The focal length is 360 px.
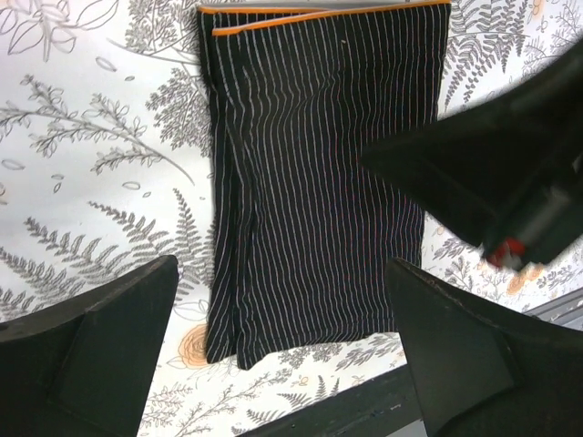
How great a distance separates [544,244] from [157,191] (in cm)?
18.9

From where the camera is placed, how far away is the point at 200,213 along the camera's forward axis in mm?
214

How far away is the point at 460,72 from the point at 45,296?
1.024ft

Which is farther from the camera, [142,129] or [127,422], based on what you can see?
[142,129]

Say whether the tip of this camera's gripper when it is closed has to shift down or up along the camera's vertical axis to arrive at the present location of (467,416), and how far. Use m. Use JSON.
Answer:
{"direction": "down", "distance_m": 0.029}

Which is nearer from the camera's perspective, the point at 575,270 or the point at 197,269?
the point at 197,269

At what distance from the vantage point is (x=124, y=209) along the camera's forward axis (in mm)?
192

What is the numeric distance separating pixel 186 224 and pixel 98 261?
5.1 centimetres

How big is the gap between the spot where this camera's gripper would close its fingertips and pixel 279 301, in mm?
119

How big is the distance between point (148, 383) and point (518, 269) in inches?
6.43

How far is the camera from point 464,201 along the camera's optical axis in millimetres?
179

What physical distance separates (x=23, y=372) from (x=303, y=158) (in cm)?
18.3

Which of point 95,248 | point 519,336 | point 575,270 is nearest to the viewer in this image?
point 519,336

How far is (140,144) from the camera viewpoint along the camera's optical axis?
0.183m

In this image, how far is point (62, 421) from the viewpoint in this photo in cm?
7.5

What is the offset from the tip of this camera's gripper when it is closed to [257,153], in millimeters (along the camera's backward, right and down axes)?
(-58, -14, -58)

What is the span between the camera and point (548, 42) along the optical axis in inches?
11.79

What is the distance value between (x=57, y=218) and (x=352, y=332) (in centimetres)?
23.6

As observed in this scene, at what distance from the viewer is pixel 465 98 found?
28.0cm

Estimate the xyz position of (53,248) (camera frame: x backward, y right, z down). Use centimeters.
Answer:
(-18.3, -12.0, 1.4)

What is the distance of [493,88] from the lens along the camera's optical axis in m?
0.290

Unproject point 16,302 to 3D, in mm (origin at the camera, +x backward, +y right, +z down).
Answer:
(-185, -140, 42)

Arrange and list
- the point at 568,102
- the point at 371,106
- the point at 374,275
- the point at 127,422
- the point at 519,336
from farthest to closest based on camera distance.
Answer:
the point at 374,275, the point at 371,106, the point at 568,102, the point at 127,422, the point at 519,336

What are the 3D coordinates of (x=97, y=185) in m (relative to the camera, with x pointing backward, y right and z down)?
(-0.181, -0.096, -0.019)

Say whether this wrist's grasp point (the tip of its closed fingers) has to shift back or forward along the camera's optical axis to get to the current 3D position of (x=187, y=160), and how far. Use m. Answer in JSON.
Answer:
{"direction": "forward", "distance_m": 0.048}

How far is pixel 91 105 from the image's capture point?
16.6 cm

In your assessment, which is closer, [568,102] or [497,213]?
[568,102]
